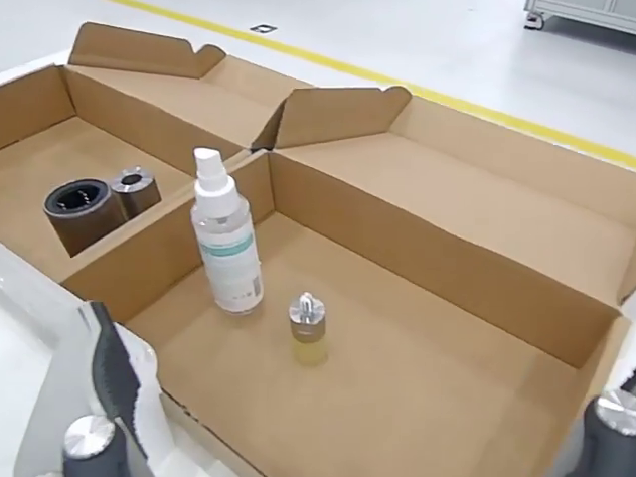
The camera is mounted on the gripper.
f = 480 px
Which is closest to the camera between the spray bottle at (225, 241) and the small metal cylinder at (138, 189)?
The spray bottle is the nearer one.

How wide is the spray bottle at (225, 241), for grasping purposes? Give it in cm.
I'd put it at 3.9 centimeters.

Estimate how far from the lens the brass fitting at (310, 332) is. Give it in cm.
Roughly 34.3 centimeters.

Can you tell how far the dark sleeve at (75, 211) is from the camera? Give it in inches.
I'd say 14.4 inches.

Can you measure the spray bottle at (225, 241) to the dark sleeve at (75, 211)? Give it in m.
The distance is about 0.131 meters.

